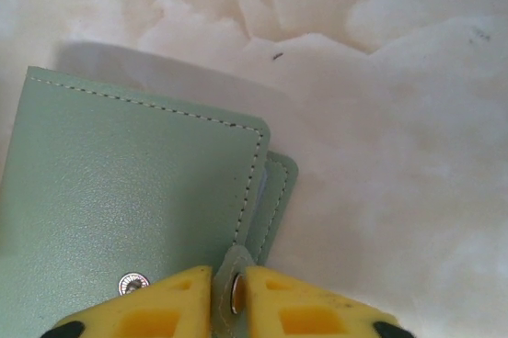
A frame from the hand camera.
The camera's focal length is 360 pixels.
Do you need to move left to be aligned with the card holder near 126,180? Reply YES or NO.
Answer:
YES
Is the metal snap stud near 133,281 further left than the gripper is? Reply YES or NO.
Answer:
YES
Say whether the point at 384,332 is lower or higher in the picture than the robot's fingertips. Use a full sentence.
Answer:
In the picture, the point at 384,332 appears lower than the robot's fingertips.
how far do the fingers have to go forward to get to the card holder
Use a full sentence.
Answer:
The gripper's remaining advance to be level with the card holder is 1.4 cm.
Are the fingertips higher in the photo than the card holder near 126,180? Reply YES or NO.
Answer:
NO.
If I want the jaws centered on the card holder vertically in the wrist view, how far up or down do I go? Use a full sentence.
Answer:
The up/down offset of the card holder from the tool axis, in the gripper's frame, is 2.3 cm up.
